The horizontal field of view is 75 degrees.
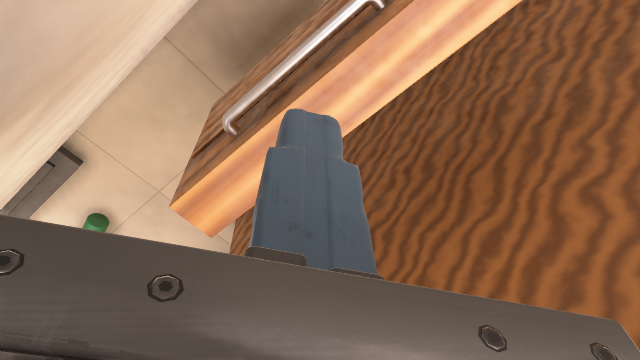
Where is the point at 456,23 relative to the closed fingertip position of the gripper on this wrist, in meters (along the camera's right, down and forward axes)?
(0.139, -0.138, 0.257)

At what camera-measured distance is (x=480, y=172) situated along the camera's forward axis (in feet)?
2.055

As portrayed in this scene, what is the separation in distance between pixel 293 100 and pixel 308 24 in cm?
26.6

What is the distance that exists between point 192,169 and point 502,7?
41.0cm

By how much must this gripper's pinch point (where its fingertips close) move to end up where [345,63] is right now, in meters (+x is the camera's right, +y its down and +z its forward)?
(0.031, -0.103, 0.274)

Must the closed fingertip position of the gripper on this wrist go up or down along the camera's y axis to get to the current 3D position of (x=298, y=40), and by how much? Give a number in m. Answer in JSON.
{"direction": "up", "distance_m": 0.188}

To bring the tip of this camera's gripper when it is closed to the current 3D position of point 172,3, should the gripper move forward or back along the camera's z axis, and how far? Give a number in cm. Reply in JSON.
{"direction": "forward", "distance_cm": 11.7}

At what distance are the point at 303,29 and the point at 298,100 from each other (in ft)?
0.870

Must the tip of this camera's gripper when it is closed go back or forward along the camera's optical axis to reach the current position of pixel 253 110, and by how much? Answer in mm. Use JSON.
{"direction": "forward", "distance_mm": 388}

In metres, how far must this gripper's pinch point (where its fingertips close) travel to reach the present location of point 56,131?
0.270

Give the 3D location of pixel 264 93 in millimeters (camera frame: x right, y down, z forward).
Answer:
(-66, -103, 496)

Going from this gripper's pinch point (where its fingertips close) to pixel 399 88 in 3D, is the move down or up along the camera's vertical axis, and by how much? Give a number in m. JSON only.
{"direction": "up", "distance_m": 0.081}

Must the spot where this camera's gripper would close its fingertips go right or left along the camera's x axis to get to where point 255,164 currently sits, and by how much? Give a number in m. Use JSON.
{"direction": "left", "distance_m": 0.071}

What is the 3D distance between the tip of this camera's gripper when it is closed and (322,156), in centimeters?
3.1

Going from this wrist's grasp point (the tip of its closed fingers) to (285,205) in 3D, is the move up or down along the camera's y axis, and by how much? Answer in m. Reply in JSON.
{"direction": "down", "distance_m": 0.022}

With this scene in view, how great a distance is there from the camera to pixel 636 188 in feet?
1.475

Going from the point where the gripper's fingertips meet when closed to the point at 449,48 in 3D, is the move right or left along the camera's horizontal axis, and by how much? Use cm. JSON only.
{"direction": "right", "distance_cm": 13.6}

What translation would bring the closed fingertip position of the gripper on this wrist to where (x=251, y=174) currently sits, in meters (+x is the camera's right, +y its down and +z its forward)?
(-0.077, 0.010, 0.342)

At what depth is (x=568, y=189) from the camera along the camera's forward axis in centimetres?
50.6

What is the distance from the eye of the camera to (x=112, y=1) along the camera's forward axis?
95 mm
